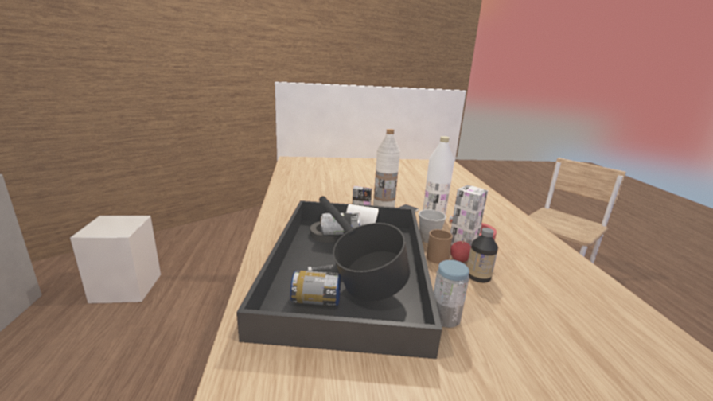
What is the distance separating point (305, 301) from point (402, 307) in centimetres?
23.0

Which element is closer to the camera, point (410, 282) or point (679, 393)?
point (679, 393)

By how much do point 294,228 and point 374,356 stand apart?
541mm

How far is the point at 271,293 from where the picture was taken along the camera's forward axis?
873 millimetres

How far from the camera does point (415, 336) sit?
0.691 m

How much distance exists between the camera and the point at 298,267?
0.984 metres

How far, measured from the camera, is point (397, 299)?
87.5cm

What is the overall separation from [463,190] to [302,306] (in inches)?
22.32

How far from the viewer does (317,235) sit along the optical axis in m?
1.126

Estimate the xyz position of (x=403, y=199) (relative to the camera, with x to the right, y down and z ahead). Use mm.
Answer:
(203, -5, 1525)

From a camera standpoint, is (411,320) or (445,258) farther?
(445,258)

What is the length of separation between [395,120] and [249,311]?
1588 millimetres

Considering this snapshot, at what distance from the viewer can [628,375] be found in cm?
69.5

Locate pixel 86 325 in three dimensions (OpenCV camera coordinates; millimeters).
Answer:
(-1488, 690, 1964)

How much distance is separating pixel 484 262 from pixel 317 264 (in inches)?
17.85

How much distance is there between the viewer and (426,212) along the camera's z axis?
119.9 centimetres

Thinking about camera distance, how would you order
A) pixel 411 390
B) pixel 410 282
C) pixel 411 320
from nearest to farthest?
pixel 411 390
pixel 411 320
pixel 410 282

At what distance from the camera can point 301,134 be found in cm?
203.7

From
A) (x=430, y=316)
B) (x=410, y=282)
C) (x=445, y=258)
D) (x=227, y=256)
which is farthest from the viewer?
(x=227, y=256)

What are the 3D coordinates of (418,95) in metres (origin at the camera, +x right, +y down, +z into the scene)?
(0.355, -0.595, 2.028)

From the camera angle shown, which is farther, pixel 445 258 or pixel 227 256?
pixel 227 256

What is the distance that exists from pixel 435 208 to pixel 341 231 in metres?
0.391

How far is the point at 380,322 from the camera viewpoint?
690mm
